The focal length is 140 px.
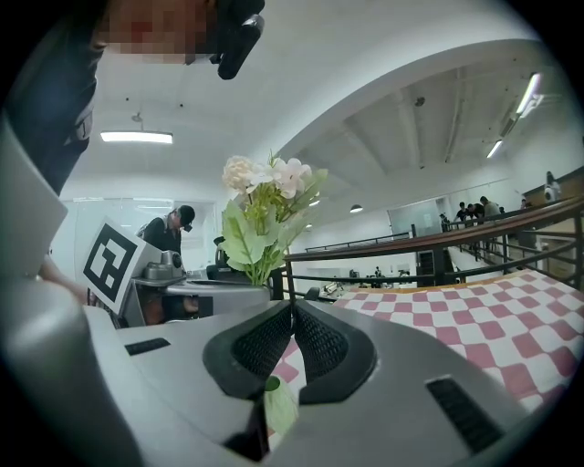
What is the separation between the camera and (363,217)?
229.35 inches

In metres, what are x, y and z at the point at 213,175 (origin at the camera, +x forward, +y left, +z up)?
(2.902, 1.871, 1.349)

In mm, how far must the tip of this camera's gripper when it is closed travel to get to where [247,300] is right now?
41

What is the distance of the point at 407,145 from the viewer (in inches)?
115.21

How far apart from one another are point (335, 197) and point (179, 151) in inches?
231.48

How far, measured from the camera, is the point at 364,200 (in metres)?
5.58

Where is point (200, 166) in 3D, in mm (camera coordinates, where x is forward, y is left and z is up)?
(2734, 2181, 1555)

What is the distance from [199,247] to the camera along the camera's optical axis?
9.930ft

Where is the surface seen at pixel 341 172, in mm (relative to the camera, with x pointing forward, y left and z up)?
(4382, -1683, 2036)

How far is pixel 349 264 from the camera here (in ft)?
19.77

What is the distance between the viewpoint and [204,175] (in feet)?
9.15

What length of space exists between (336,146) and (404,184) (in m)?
3.41

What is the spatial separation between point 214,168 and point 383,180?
19.141ft

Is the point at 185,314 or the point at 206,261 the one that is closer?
the point at 185,314

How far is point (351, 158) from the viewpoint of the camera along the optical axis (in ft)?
12.09

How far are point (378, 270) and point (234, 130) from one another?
6.84 metres

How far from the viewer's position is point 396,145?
9.925ft

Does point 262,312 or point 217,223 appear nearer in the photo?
point 262,312

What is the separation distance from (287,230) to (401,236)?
6326mm

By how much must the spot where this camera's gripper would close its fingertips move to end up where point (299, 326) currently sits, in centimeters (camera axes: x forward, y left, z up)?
(-1.3, -1.2, -1.9)

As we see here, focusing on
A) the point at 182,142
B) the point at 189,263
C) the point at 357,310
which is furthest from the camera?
the point at 189,263

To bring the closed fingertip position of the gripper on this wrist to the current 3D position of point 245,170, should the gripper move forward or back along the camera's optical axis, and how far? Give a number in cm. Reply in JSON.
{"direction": "forward", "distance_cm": 3.4}

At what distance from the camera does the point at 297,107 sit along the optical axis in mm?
1264

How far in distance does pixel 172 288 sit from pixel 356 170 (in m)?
5.25

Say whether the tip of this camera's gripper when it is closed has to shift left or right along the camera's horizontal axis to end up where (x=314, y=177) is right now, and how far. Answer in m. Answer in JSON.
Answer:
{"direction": "right", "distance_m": 0.035}

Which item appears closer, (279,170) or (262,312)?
(262,312)

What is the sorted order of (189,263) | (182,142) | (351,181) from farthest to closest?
(351,181) > (189,263) > (182,142)
